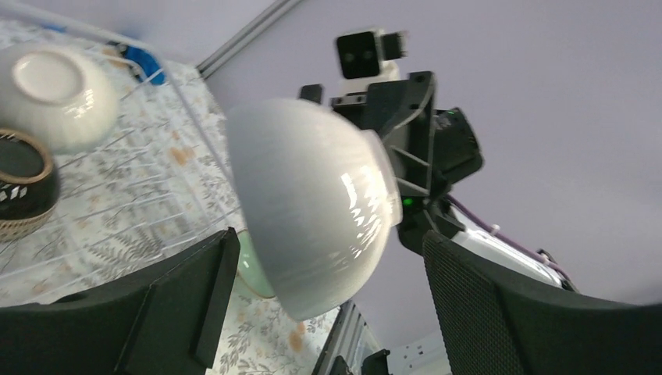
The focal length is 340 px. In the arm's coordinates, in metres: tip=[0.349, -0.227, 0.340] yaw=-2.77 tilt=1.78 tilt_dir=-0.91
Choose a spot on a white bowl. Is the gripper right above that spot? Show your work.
White bowl: pixel (58, 95)
Going straight down, the gripper lands at: (327, 233)
Gap right in the image ≈ -0.165 m
Gap up in the image ≈ 0.206 m
Image right, in the arm's axes = (cos(yaw), sin(yaw)) = (cos(-2.77), sin(-2.77)) = (-0.932, -0.363)
Image up, in the arm's axes = (-sin(yaw), cos(yaw)) = (0.363, -0.932)
Move = gap right · image right + gap up · image up = -0.165 · (-0.932, -0.363) + 0.206 · (0.363, -0.932) = (0.229, -0.132) m
New position = tip + move = (0.349, -0.227) + (0.229, -0.132) = (0.578, -0.359) m
Distance to move = √(0.229² + (-0.132)²) = 0.264 m
Lined up (within 0.02 m)? 0.264 ≥ 0.02, so no
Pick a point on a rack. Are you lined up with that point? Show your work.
Rack: pixel (147, 198)
Going straight down, the gripper lands at: (327, 233)
Gap right in the image ≈ -0.026 m
Gap up in the image ≈ 0.307 m
Image right, in the arm's axes = (cos(yaw), sin(yaw)) = (cos(-2.77), sin(-2.77)) = (-0.932, -0.363)
Image up, in the arm's axes = (-sin(yaw), cos(yaw)) = (0.363, -0.932)
Move = gap right · image right + gap up · image up = -0.026 · (-0.932, -0.363) + 0.307 · (0.363, -0.932) = (0.136, -0.277) m
New position = tip + move = (0.349, -0.227) + (0.136, -0.277) = (0.485, -0.504) m
Distance to move = √(0.136² + (-0.277)²) = 0.309 m
Lined up (within 0.02 m)? 0.309 ≥ 0.02, so no
